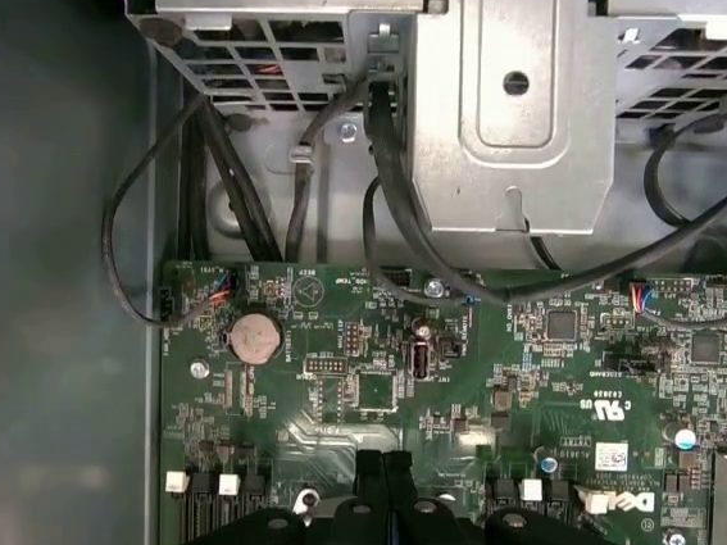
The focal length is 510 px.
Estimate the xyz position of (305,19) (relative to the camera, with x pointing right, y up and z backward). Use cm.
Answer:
(-1.5, 6.5, -12.9)

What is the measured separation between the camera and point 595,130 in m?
0.12

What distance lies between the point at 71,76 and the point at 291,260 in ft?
0.34

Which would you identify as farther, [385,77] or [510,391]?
[510,391]

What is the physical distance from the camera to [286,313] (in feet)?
0.68

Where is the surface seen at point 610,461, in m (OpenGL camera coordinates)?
(0.100, -0.076, -0.206)

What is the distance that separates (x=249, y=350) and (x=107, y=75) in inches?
4.31

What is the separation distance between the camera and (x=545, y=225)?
0.12 m

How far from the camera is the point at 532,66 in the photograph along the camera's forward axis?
0.400 feet

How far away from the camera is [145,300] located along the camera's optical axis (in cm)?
19.6

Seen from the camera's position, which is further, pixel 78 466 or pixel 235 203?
pixel 235 203

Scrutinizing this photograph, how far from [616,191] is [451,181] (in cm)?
12.9

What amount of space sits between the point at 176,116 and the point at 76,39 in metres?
0.06

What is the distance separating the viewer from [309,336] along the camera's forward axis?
0.676ft

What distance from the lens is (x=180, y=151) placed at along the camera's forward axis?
8.54 inches

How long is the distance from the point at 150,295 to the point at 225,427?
0.06m

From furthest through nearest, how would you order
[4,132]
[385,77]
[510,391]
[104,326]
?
[510,391]
[104,326]
[385,77]
[4,132]

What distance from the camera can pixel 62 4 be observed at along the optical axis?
0.14 metres

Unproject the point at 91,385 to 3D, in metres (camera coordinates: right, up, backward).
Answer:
(-0.087, -0.036, -0.160)

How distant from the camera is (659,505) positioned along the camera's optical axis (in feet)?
0.68

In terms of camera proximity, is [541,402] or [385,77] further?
[541,402]

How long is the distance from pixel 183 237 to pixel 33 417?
10.1 cm

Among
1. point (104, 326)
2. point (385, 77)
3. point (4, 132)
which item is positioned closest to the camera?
point (4, 132)
